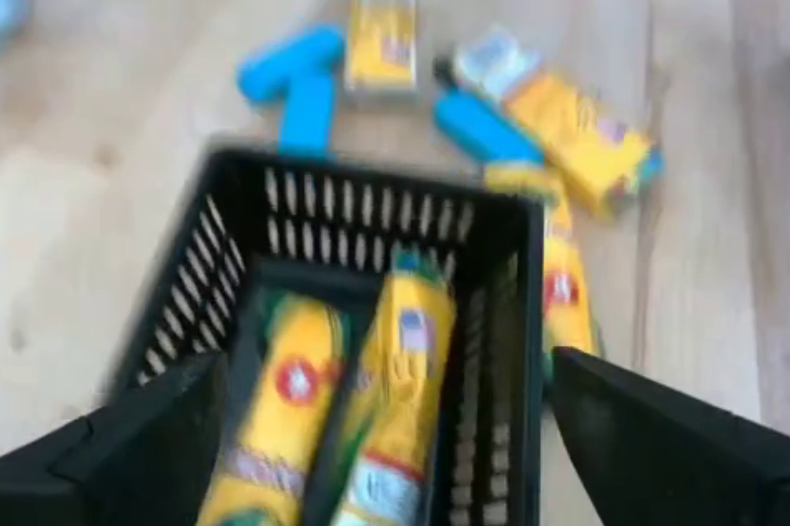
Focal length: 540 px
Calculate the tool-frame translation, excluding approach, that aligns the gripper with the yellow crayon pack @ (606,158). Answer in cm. The sideways and vertical offset from the gripper's axis to the yellow crayon pack @ (606,158) is 11.2 cm to the right and 2.1 cm up.
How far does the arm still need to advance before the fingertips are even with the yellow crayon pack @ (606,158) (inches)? Estimated 5.9 in.
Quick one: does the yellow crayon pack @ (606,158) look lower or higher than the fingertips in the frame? The yellow crayon pack @ (606,158) is higher in the frame.
